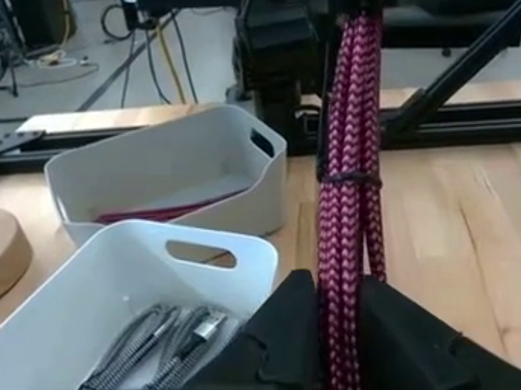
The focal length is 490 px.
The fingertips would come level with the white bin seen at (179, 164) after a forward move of 40.4 cm.
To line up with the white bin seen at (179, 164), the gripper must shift left.
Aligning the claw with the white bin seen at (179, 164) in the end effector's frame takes 13.5 cm to the left and 7.6 cm down.
